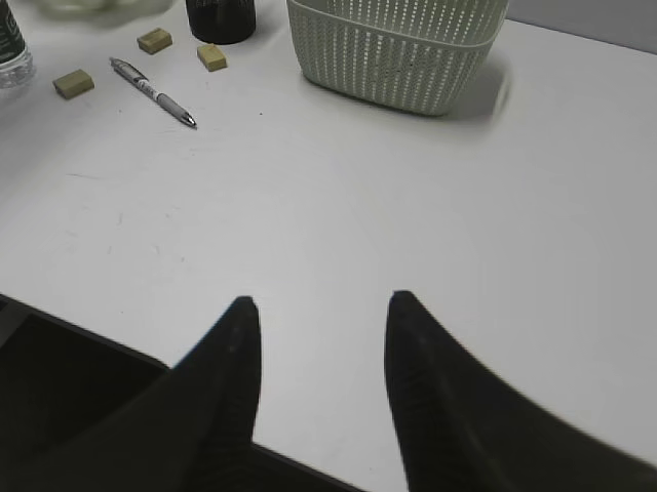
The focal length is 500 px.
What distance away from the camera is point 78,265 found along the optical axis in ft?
1.296

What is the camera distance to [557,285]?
396mm

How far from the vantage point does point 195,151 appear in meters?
0.476

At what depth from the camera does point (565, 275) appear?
402 mm

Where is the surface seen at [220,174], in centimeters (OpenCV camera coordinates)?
(-10.0, -4.8, 45.9)

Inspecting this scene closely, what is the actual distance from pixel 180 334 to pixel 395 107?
308mm

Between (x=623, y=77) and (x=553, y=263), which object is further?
(x=623, y=77)

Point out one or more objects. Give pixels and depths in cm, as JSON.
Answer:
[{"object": "pen", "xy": [151, 89], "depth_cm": 52.0}, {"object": "basket", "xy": [395, 42], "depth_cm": 45.2}, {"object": "erasers", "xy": [73, 83], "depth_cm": 51.3}]

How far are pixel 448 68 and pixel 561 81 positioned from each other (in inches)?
7.05

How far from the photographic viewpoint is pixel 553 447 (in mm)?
63

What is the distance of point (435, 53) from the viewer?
17.68 inches

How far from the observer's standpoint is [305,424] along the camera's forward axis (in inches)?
12.87

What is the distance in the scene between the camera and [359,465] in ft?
1.028

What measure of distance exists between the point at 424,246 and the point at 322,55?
221 millimetres

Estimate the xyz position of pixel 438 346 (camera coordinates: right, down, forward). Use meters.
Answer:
(0.020, 0.022, 0.092)

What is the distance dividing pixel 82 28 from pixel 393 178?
1.361 feet

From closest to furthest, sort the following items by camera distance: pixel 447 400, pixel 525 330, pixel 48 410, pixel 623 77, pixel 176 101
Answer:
pixel 447 400 < pixel 525 330 < pixel 176 101 < pixel 623 77 < pixel 48 410
